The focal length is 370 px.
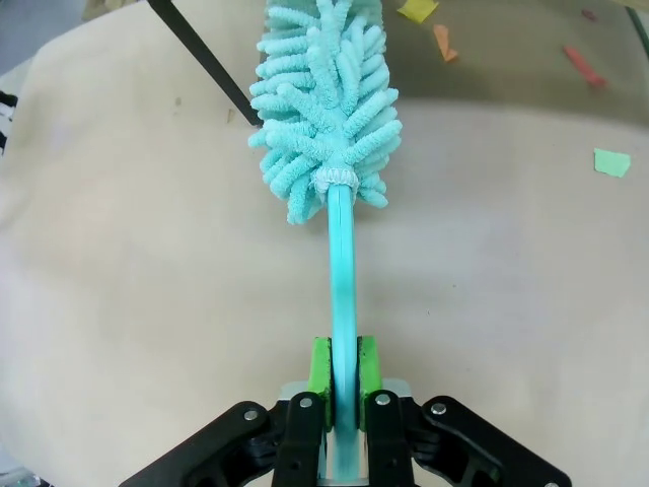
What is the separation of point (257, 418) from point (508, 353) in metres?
0.21

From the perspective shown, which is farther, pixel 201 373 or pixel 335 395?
pixel 201 373

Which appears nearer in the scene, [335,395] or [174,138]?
[335,395]

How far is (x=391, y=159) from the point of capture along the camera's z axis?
0.866 feet

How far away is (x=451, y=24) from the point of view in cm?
26.9

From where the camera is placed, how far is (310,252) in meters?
0.27

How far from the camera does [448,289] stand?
0.813ft

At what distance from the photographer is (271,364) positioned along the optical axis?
264 millimetres

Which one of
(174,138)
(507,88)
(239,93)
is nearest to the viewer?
(239,93)

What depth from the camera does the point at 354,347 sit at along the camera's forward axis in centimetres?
13.0

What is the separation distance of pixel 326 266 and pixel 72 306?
260mm

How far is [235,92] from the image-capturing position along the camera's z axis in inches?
8.95

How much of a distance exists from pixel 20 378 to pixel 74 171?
25.9 centimetres

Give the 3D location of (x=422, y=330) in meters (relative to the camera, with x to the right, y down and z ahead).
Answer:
(0.070, 0.056, 0.248)

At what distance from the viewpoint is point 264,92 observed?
145 millimetres

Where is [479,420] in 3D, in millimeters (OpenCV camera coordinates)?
(44, 48, 90)

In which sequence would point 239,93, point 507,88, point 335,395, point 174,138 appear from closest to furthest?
point 335,395, point 239,93, point 507,88, point 174,138

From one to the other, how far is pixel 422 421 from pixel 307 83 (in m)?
0.13

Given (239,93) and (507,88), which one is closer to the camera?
(239,93)

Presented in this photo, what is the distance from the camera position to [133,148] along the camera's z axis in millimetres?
307

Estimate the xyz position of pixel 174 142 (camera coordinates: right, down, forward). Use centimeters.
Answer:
(-13.2, -9.7, 29.9)

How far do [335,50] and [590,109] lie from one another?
0.25m
